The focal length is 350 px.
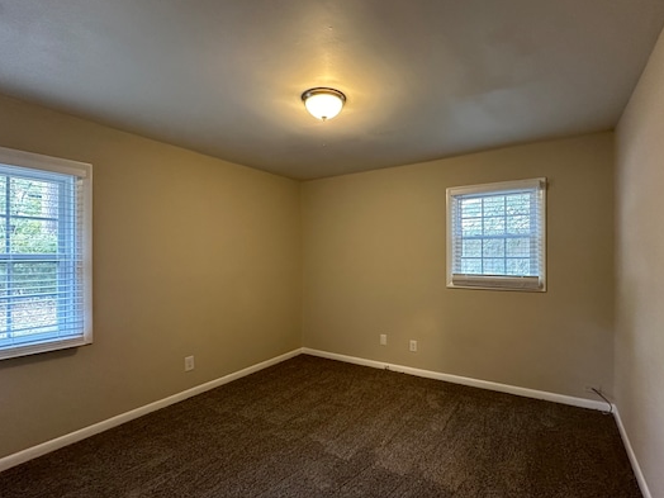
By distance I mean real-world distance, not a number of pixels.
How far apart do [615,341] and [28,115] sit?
4725 mm

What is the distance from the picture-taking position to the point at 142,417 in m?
3.02

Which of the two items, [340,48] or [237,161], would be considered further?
[237,161]

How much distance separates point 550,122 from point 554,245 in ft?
3.57

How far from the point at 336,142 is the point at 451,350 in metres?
2.44

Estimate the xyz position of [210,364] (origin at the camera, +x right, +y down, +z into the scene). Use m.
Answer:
(-1.24, 1.20, 3.66)

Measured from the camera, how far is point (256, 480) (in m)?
2.12

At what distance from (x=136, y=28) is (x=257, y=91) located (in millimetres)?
725

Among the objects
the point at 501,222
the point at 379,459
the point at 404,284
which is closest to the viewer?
the point at 379,459

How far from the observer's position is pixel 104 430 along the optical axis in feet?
9.20

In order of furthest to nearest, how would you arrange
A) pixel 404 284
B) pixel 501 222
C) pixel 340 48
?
pixel 404 284
pixel 501 222
pixel 340 48

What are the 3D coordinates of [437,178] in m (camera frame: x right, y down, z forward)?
(1.17, -0.77, 3.74)

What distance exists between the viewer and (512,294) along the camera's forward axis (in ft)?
10.7

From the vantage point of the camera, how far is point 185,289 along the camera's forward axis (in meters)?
3.46

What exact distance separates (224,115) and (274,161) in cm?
124

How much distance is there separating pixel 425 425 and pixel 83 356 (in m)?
2.69

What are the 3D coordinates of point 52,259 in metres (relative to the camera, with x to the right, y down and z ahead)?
(-1.98, 0.08, 2.61)

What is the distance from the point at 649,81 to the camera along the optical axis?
178 centimetres

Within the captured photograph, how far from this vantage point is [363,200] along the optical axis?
4.30 meters

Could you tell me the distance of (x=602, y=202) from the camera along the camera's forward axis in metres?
2.84

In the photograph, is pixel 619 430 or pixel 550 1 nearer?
pixel 550 1

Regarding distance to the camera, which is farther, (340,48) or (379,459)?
(379,459)

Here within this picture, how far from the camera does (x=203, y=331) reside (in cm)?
360
